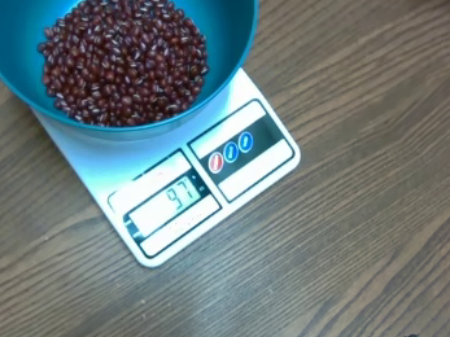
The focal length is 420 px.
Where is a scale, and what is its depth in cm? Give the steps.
Position in the image: (170, 182)
Opposite edges: (91, 193), (250, 81)
Span in the image = √((250 - 91)² + (193 - 81)²) = 194 px
True span ≈ 15.0 cm
Distance from the camera = focal length · true span / span in the image = 420 · 15.0 / 194 = 32.5 cm
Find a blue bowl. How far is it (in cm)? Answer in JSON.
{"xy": [17, 8], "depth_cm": 27.7}
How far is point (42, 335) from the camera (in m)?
0.308
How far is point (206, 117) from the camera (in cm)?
32.2
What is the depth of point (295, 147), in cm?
33.1
